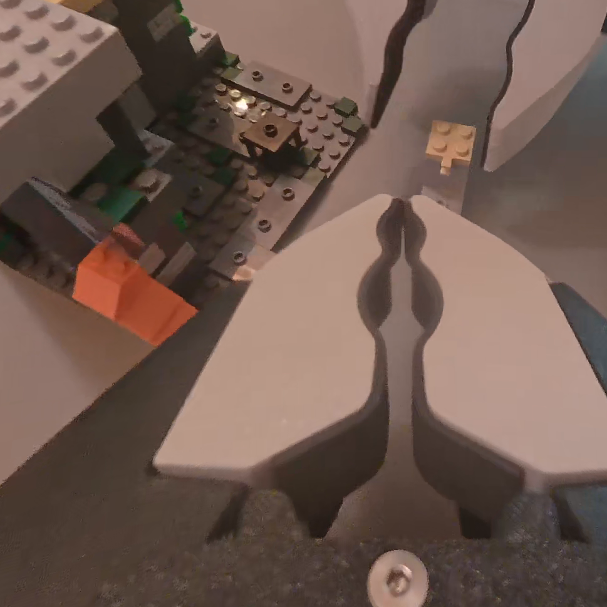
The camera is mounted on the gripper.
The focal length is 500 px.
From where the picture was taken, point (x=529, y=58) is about 13.2 centimetres away.
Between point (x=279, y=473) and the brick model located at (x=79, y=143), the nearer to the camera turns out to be point (x=279, y=473).
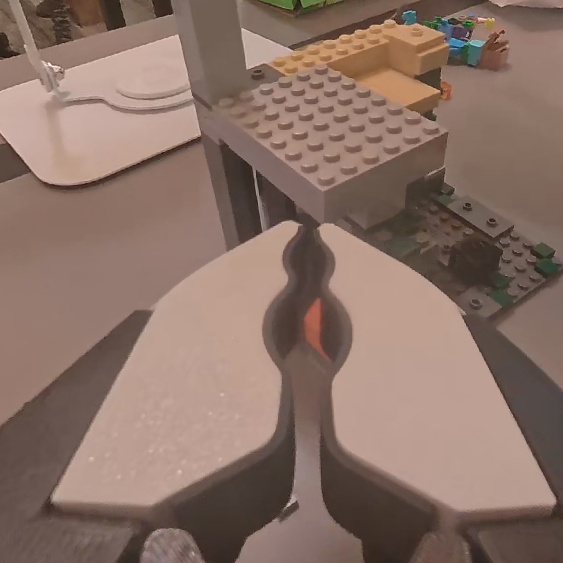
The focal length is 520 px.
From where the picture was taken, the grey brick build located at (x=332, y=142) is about 15.7 centimetres away.
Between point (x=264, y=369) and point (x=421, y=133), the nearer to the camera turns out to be point (x=264, y=369).
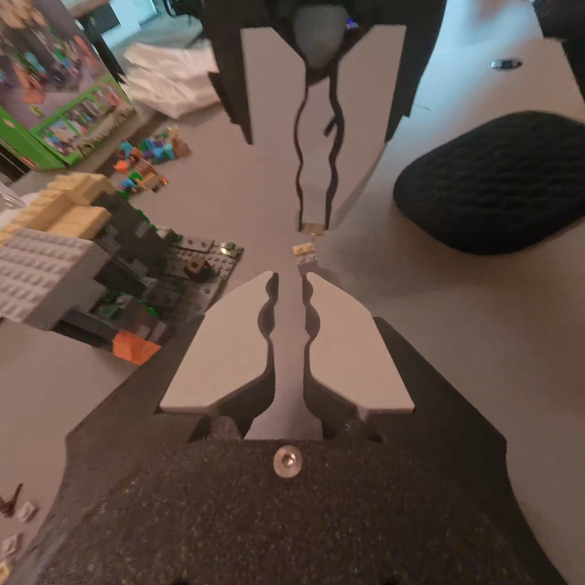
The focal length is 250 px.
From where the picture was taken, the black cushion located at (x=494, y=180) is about 20.6 centimetres away.
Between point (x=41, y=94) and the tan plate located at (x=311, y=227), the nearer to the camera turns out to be the tan plate located at (x=311, y=227).
